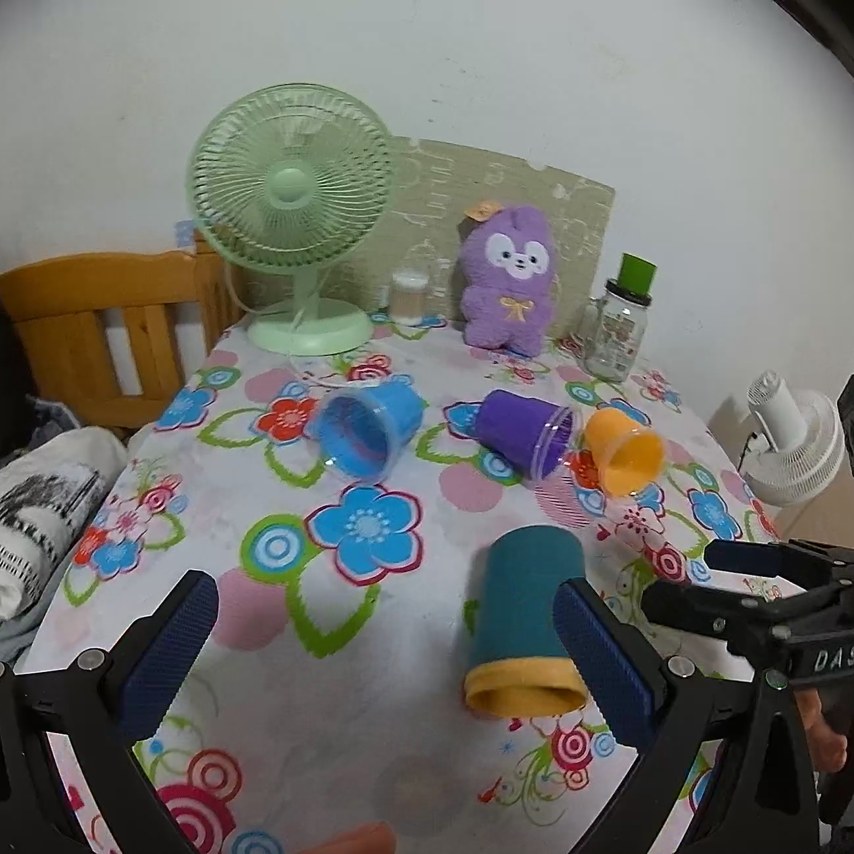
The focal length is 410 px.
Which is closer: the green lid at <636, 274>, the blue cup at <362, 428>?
blue cup
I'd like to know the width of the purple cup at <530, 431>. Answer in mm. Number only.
60
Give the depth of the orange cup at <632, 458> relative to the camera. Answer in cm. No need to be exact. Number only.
34
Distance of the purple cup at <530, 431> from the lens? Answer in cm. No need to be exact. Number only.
31
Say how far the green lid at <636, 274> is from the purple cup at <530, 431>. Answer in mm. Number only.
339
